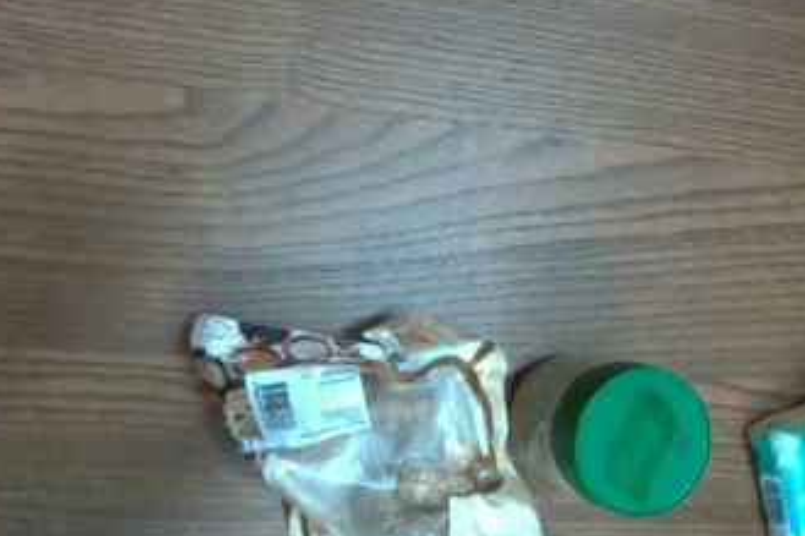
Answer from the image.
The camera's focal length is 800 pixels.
What gripper opening do I need for the jar lid in centimetres?
Answer: 7.1 centimetres
Not the length, the width: how wide is the white barcode label seen at (x=304, y=397) in centimetres?
Answer: 3.3 centimetres
Estimate the physical length of the white barcode label seen at (x=304, y=397) from the picture. Give it in centimetres.
Answer: 4.8 centimetres
Quick one: depth of the white barcode label seen at (x=304, y=397) in centimetres?
Answer: 34.6 centimetres
